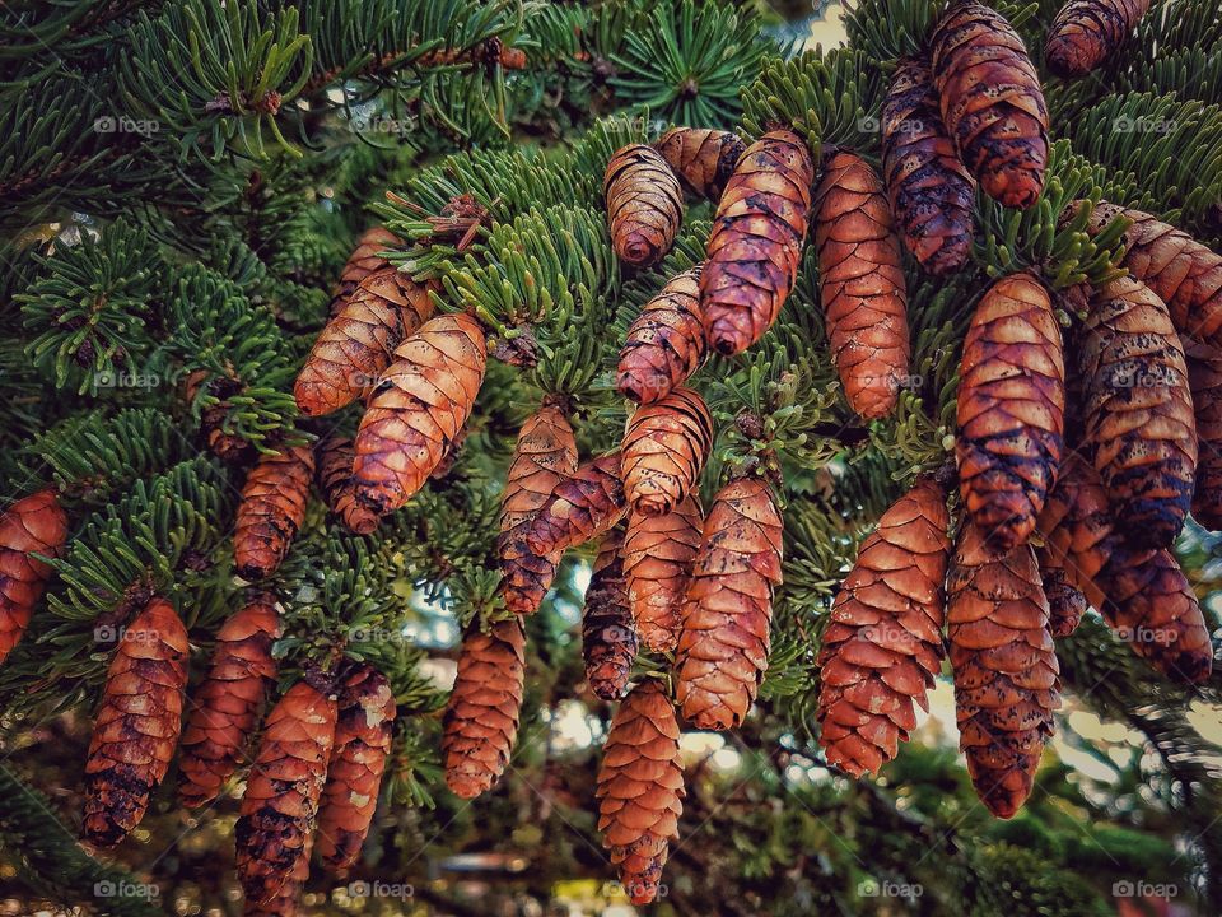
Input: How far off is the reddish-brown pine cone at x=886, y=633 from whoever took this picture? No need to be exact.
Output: around 20 cm
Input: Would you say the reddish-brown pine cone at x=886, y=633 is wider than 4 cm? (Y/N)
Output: N
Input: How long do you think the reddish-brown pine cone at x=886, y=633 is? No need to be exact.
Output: around 5 cm
